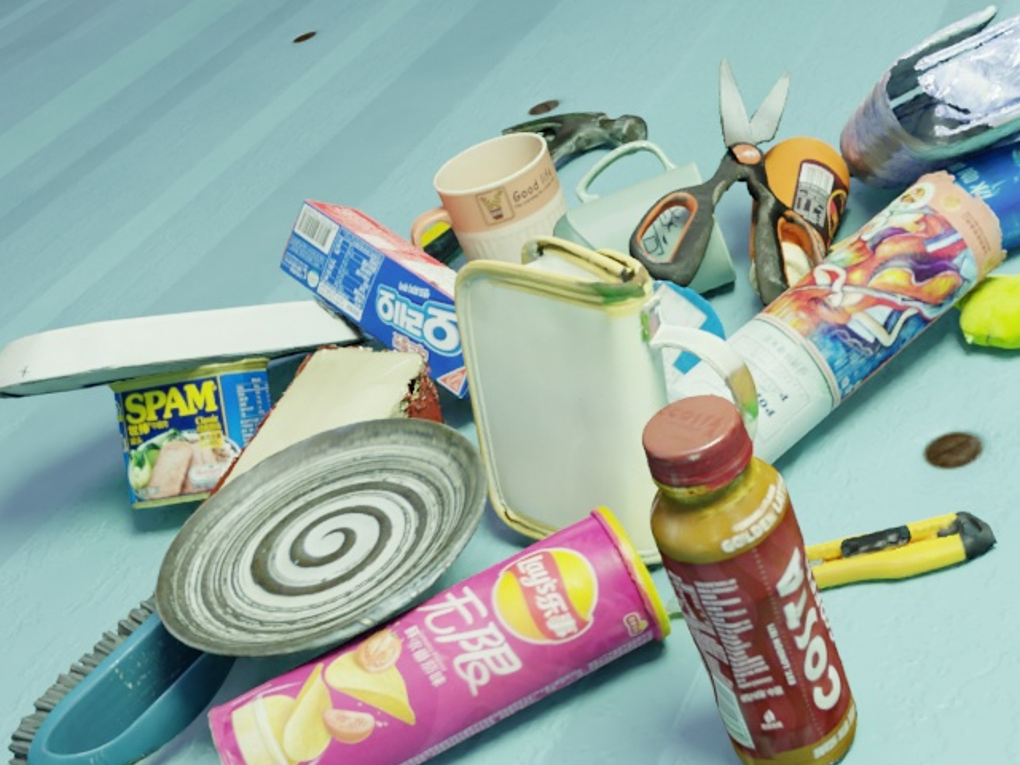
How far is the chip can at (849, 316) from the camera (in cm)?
81.5
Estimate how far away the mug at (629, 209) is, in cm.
98.3
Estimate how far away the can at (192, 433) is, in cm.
94.2
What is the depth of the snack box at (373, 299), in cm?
97.9
